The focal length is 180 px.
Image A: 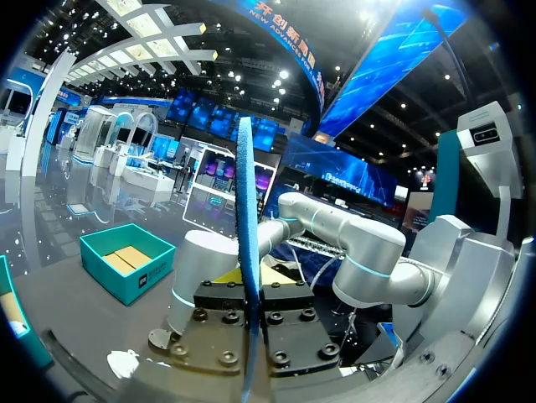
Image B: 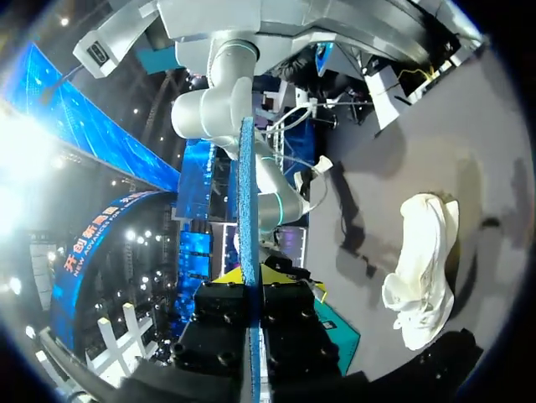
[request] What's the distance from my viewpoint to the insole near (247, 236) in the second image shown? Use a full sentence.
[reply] The insole near (247, 236) in the second image shown has a depth from the camera of 8 centimetres.
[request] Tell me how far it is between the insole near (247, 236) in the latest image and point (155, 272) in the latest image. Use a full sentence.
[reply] The direct distance between the insole near (247, 236) in the latest image and point (155, 272) in the latest image works out to 715 centimetres.
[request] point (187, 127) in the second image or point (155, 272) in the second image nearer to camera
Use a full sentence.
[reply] Comparing point (187, 127) in the second image with point (155, 272) in the second image, the nearer to the camera is point (187, 127) in the second image.
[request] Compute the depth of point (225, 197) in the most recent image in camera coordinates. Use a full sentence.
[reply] The distance from the camera to point (225, 197) in the most recent image comes out to 264 centimetres.
